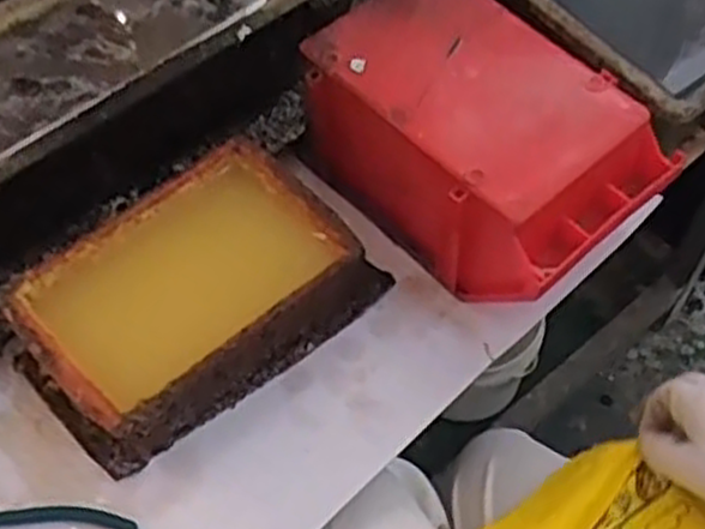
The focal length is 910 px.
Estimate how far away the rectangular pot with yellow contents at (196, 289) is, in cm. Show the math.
Endpoints: (43, 400), (328, 207)
Actual size ≈ 23.2 cm
Apparent size = √((328 - 43)² + (400 - 207)²) = 344 px
Distance from the camera = focal length · actual size / apparent size = 910 · 23.2 / 344 = 61.4 cm
